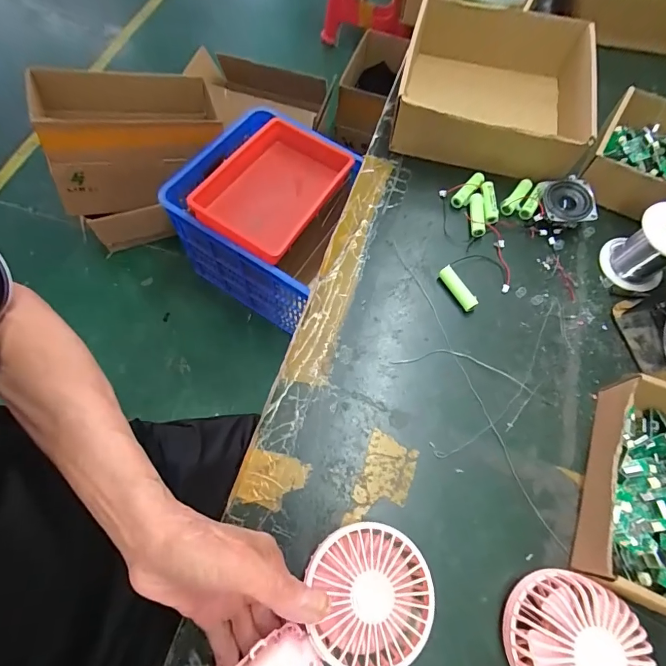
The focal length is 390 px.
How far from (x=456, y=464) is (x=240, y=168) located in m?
0.932

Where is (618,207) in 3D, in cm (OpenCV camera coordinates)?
(31.4, -13.8, 43.8)

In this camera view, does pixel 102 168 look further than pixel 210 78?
No

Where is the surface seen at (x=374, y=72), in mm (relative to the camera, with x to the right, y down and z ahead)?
(136, -855, 1316)

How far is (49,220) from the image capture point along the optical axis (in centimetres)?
117.2

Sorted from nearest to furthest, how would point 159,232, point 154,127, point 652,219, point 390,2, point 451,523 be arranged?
point 451,523
point 652,219
point 154,127
point 159,232
point 390,2

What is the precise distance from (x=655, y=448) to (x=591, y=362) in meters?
0.087

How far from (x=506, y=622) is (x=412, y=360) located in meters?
0.213

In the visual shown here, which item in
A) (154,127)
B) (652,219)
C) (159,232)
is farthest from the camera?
(159,232)

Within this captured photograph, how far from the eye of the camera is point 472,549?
0.315 m

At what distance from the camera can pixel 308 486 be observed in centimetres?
33.0

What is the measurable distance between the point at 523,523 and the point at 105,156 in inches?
44.52

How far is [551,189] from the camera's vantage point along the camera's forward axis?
0.435m

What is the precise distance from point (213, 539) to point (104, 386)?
0.154 m

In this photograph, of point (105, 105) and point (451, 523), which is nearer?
point (451, 523)

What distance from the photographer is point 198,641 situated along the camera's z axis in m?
0.285

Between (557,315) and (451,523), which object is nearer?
(451,523)

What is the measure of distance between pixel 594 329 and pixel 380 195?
265 millimetres

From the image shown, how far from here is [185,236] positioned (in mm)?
1009

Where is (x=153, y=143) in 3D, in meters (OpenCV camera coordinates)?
(-0.447, -0.470, 0.991)

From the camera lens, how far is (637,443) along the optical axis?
340 millimetres

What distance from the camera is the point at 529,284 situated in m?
0.410

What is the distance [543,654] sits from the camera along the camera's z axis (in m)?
0.257
